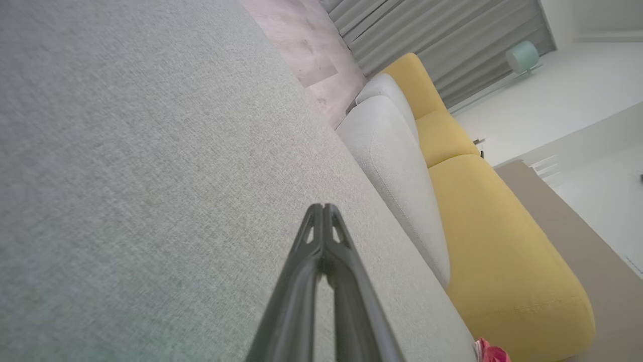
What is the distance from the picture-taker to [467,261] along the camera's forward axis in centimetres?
87.7

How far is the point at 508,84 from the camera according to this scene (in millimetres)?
2758

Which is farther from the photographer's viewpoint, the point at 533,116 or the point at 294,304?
the point at 533,116

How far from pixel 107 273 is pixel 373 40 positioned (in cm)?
372.0

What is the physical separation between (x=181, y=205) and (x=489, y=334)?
0.94 meters

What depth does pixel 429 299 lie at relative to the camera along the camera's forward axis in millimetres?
369

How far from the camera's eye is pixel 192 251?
0.13m

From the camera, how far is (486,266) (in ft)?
2.68

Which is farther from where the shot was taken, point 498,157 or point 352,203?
point 498,157

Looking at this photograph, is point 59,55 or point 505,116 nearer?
point 59,55

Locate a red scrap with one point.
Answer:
(490,351)

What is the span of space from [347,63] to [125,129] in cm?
296.3

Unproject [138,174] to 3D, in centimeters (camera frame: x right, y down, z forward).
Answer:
(-9.4, -0.9, 12.3)

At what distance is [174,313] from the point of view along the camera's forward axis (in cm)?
11.2

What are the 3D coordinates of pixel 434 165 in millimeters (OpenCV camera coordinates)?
(778, -178, 1672)

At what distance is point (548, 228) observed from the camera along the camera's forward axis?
1128 millimetres

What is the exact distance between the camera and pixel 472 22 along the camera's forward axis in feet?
9.20

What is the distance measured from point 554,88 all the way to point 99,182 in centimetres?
305.6
